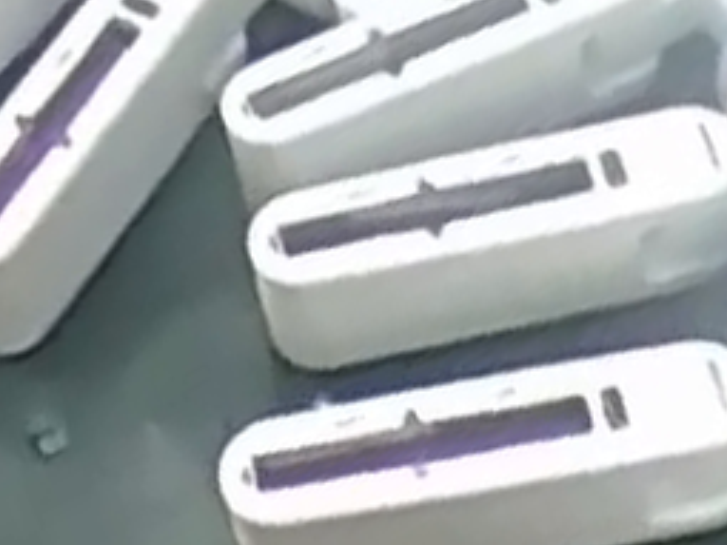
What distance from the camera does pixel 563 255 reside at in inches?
18.01

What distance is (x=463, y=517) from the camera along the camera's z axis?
0.43 meters

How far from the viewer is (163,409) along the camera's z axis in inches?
18.95

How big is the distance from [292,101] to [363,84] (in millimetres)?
16

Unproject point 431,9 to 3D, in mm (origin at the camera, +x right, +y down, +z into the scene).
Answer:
(15, -59, 491)

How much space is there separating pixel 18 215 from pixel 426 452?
0.327 feet

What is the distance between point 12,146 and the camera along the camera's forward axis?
1.526 ft

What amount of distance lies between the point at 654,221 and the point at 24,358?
0.14 m

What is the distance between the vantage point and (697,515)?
445mm

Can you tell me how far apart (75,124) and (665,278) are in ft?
0.43

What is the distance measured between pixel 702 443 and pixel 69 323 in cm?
14.6

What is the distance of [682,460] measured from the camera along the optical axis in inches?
16.64

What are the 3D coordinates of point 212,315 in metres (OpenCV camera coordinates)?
(-0.034, 0.010, 0.493)

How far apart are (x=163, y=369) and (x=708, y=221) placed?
0.407 feet

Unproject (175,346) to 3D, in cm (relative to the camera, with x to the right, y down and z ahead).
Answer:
(-4.2, 1.7, 48.9)

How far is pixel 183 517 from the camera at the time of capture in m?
0.46

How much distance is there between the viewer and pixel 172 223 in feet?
1.64

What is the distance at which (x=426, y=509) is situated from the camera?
0.42 metres
